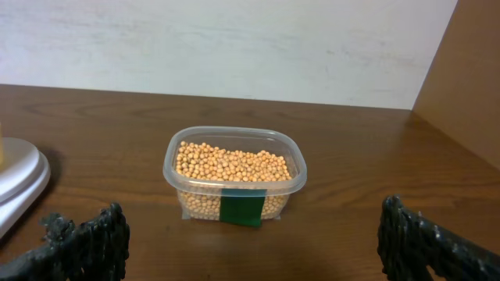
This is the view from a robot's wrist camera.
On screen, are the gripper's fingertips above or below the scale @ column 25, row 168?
below
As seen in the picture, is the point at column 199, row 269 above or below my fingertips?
below
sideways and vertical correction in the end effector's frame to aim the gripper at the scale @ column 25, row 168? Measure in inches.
left: 10.1 inches / down: 3.1 inches
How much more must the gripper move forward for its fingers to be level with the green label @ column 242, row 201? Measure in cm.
14.6 centimetres
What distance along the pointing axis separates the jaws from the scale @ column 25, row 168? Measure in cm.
17.4 centimetres
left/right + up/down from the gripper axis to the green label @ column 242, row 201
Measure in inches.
left: 0.3 inches / down: 4.0 inches
